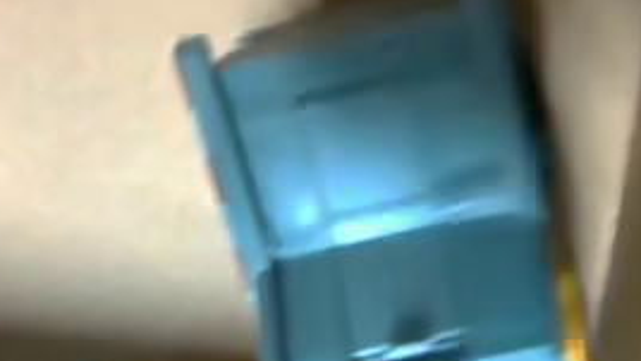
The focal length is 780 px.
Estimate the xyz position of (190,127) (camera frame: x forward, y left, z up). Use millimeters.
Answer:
(186, 30, 13)

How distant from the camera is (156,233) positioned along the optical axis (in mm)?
195

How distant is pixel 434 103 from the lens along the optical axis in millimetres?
112

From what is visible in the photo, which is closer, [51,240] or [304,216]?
[304,216]

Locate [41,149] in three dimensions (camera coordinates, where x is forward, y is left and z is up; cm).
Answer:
(19.2, 6.7, 0.8)

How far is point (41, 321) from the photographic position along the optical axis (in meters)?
0.21

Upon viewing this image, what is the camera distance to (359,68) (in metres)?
0.11

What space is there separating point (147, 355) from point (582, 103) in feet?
0.41

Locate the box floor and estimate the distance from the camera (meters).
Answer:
[27,13], 0.182 meters

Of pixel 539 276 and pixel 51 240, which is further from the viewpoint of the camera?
pixel 51 240

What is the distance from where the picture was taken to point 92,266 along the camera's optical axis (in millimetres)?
200

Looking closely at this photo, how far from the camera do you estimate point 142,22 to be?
17.9 centimetres

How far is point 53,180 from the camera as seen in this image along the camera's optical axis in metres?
0.19

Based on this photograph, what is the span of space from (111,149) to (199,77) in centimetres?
8.7

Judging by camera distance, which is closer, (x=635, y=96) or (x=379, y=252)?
(x=379, y=252)

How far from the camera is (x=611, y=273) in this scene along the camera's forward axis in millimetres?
183

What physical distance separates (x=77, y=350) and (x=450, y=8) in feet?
0.47

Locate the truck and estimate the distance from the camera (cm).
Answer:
(383, 245), 11.8 cm
